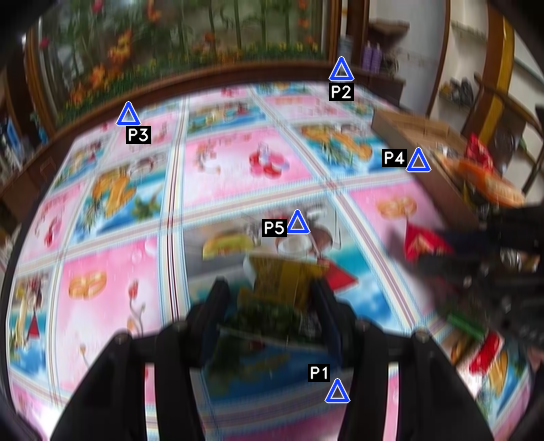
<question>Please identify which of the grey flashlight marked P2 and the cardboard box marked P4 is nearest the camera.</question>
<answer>the cardboard box</answer>
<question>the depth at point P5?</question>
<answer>162 mm</answer>
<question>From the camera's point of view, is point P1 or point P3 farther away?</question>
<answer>point P3</answer>
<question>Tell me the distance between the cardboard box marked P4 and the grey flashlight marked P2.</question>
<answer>306 mm</answer>
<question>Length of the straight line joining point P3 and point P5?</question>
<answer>492 mm</answer>
